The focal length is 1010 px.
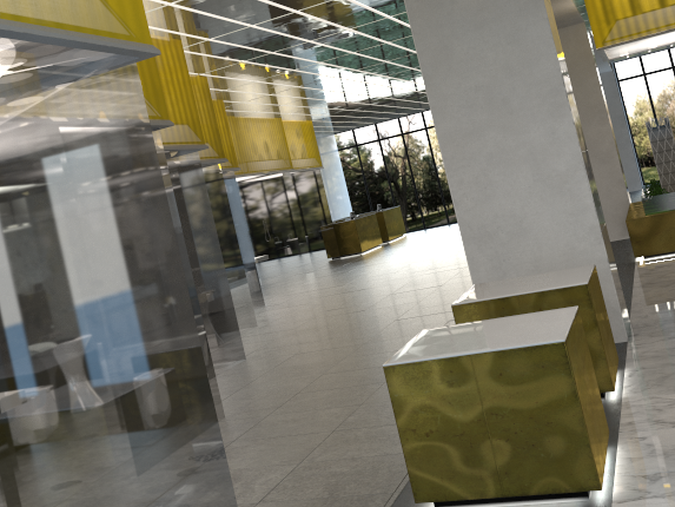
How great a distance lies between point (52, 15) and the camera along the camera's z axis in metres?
6.33

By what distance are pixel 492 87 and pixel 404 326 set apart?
6271 mm

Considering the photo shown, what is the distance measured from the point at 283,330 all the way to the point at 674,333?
9.69 metres

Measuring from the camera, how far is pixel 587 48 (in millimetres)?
26362

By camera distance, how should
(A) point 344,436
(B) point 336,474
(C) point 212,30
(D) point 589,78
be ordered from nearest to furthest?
(B) point 336,474, (A) point 344,436, (C) point 212,30, (D) point 589,78

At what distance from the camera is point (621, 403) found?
1034 cm

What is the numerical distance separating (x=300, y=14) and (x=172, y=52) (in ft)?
8.50

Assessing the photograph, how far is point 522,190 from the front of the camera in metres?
13.5

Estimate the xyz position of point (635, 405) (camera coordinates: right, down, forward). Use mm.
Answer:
(2636, 1373, 10193)

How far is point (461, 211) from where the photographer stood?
13.7 metres

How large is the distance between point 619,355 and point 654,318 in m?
2.21

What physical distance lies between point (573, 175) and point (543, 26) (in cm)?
186

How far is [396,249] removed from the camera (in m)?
42.0

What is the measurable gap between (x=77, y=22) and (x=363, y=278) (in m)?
24.4

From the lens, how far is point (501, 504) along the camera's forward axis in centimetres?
788

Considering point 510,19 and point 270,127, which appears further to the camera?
point 270,127

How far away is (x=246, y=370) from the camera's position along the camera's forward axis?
16.9m

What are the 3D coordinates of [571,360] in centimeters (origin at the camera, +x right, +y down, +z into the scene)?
(157, 73, 764)

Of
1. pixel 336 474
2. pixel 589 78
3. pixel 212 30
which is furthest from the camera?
pixel 589 78

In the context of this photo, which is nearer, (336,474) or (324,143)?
(336,474)

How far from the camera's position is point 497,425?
25.3 feet

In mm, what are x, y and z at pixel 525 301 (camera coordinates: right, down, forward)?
(1767, 452, 10546)

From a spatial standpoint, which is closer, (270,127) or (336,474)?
(336,474)
